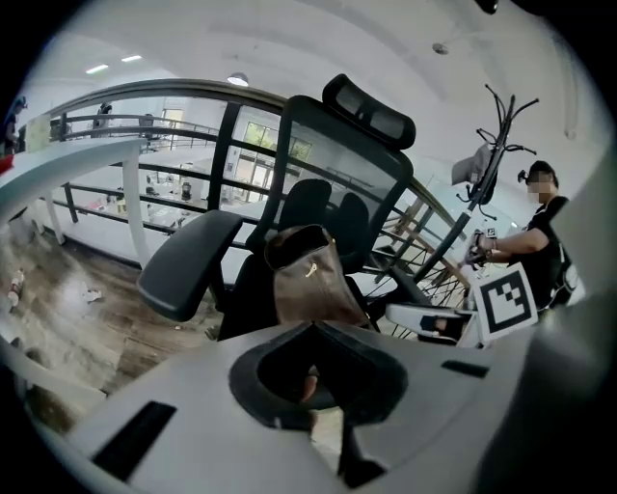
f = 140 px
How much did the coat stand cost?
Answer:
I can't tell what the coat stand cost from a photo.
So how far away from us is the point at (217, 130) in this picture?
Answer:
455 mm
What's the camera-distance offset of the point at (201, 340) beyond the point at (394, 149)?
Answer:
96 mm
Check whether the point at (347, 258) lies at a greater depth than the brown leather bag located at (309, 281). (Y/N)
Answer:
Y
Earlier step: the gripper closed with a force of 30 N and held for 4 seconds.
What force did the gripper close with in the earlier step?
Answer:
30 N
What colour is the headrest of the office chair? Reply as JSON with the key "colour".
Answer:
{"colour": "black"}
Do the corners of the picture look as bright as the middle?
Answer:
No, the corners are dark, while the middle is much brighter.
